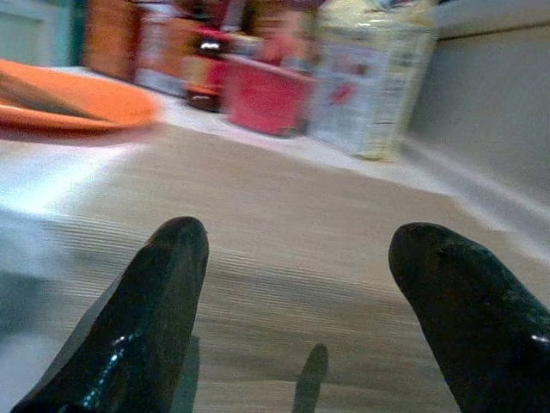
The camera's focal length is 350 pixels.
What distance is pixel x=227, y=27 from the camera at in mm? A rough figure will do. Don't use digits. five hundred twenty-four millimetres
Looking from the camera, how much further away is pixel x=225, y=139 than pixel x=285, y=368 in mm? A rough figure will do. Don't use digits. one hundred eighty-one millimetres
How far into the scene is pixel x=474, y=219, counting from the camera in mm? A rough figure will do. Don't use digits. three hundred thirty-four millimetres
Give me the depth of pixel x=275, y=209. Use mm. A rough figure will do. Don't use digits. two hundred twenty-nine millimetres
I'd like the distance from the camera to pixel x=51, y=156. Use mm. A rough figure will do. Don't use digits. two hundred twelve millimetres
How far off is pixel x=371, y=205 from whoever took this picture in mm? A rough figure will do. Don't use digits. two hundred ninety-three millimetres
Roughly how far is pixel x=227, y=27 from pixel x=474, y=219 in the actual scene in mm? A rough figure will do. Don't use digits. four hundred thirty-three millimetres
